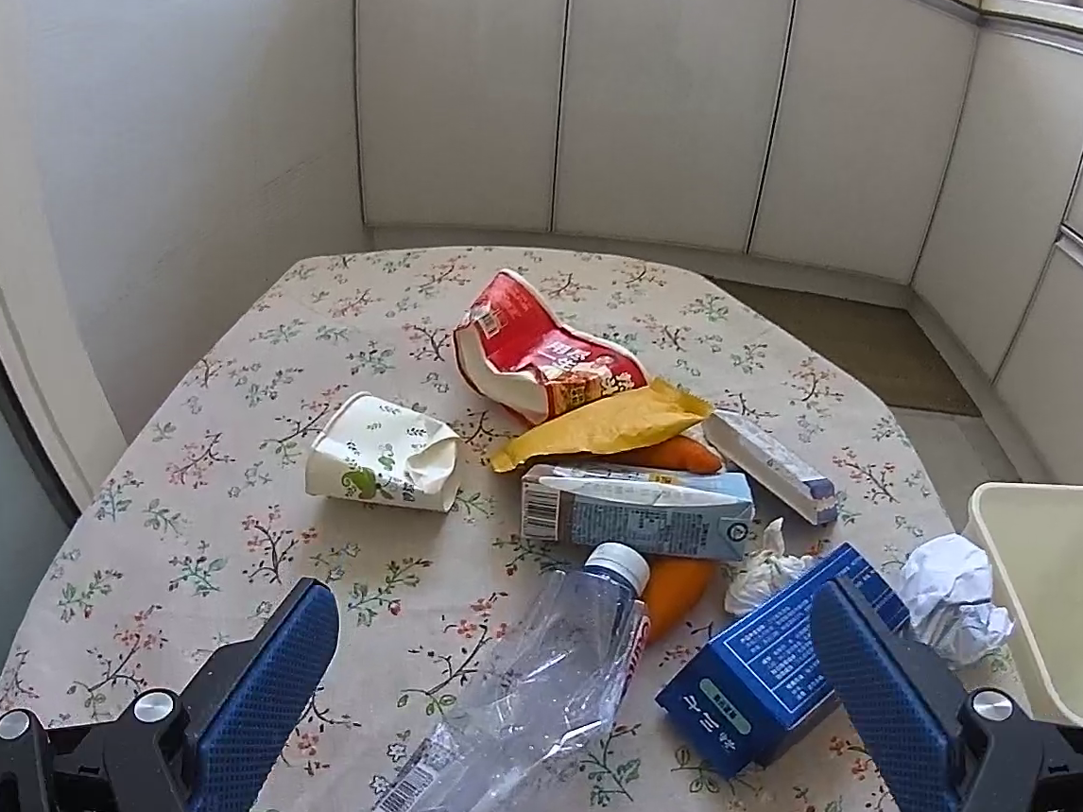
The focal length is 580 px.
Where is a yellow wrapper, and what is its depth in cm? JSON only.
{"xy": [637, 418], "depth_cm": 34.5}
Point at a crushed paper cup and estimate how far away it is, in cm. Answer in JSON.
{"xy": [386, 452], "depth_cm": 33.5}
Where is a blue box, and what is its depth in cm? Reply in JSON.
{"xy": [753, 691], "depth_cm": 22.0}
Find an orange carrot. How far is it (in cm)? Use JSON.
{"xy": [679, 580], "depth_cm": 28.7}
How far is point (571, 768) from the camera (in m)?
0.228
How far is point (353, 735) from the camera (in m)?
0.227
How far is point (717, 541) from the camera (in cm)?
28.7
